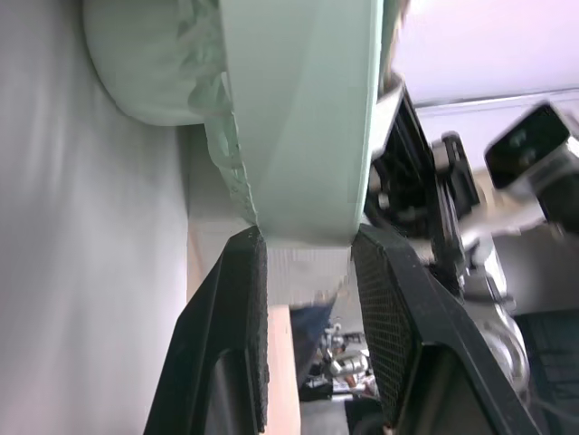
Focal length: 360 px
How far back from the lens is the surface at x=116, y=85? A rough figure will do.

10 cm

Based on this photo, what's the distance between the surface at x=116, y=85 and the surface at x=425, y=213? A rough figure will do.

16 cm

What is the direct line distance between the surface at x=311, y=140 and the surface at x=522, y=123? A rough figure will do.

18 cm

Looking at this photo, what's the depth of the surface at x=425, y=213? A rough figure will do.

20 cm

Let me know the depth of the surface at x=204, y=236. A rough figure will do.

18 cm

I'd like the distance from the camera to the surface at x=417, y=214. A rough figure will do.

20 cm

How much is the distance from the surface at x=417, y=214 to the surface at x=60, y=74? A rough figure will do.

17 cm

